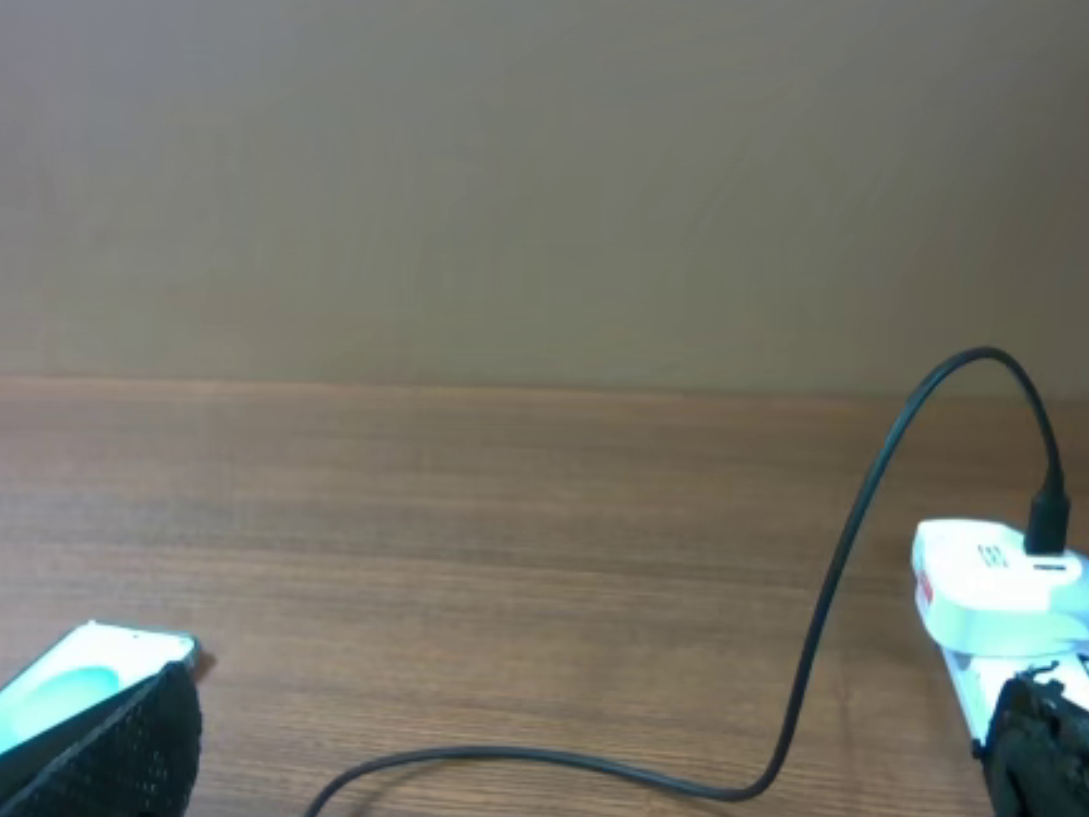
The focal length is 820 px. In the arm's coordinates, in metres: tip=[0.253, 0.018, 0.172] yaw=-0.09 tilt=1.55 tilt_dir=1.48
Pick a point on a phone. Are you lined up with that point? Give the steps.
Phone: pixel (107, 656)
Spot straight below the gripper: below the picture
Offset right in the picture ≈ -0.223 m
Offset up in the picture ≈ 0.212 m
Picture right, in the arm's axes = (cos(yaw), sin(yaw)) = (cos(-0.09), sin(-0.09)) = (0.996, -0.090)
Picture up, in the arm's axes = (-sin(yaw), cos(yaw)) = (0.090, 0.996)
Move = offset right × picture right + offset up × picture up = -0.223 × (0.996, -0.090) + 0.212 × (0.090, 0.996) = (-0.203, 0.231) m
New position = tip + move = (0.253, 0.018) + (-0.203, 0.231) = (0.050, 0.249) m
Distance to move = √((-0.203)² + 0.231²) = 0.308 m
Lined up (within 0.02 m)? 0.308 ≥ 0.02, so no
